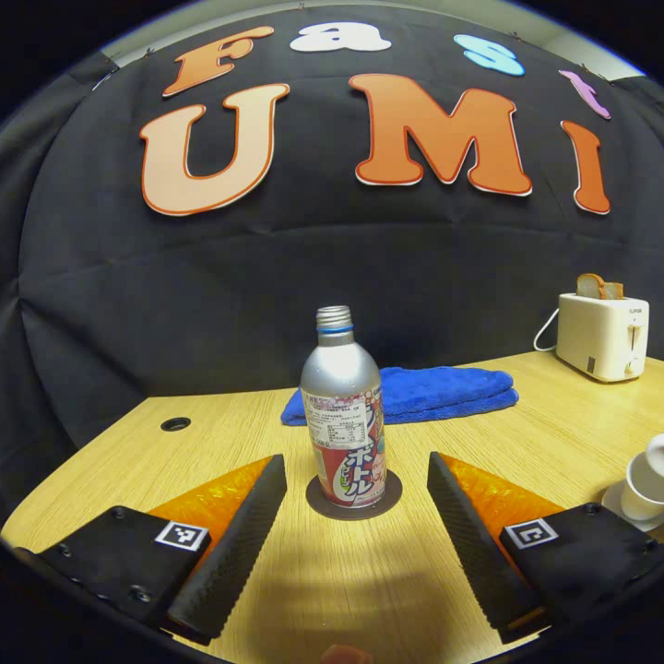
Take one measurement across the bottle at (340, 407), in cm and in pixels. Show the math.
Physical size ≈ 5.7 cm
Edge pixels: (303, 410), (382, 404)
Apparent size = √((382 − 303)² + (410 − 404)²) = 79 px
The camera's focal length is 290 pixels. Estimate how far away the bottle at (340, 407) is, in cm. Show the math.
Distance from the camera = focal length × physical size / apparent size = 290 × 5.7 / 79 = 20.9 cm
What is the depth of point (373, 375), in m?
0.207
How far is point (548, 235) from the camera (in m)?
0.472
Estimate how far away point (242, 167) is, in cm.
39.8
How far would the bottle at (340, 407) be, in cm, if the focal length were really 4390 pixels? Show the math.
Distance from the camera = focal length × physical size / apparent size = 4390 × 5.7 / 79 = 316.7 cm
